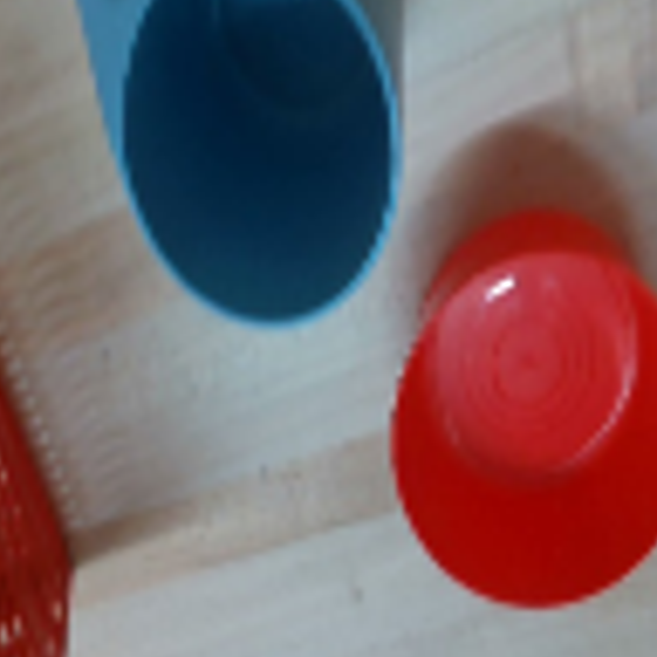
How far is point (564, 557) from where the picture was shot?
1.170 ft

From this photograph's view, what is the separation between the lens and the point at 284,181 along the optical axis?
11.80 inches

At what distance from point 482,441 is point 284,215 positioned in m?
0.14

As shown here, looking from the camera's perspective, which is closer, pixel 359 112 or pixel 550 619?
pixel 359 112

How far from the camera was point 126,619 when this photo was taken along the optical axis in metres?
0.44

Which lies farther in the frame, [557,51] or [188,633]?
[188,633]

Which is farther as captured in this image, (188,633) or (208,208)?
(188,633)

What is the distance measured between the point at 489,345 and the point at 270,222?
0.12m

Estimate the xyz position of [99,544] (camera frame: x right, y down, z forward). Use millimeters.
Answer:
(-114, 80, 422)

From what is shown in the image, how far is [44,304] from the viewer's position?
0.37 metres

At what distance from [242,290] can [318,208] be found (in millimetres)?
41

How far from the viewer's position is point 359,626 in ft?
1.41

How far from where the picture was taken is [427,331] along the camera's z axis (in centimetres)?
35.6

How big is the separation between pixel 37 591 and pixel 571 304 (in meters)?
0.25

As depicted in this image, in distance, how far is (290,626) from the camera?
0.43 metres

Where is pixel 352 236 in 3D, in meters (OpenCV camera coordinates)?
(0.007, -0.021, 0.258)

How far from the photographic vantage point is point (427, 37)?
1.027 feet

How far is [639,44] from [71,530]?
303 mm

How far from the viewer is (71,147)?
1.115ft

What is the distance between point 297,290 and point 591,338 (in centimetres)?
15.7

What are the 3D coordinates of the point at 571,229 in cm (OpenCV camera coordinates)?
(9.1, -2.8, 31.8)
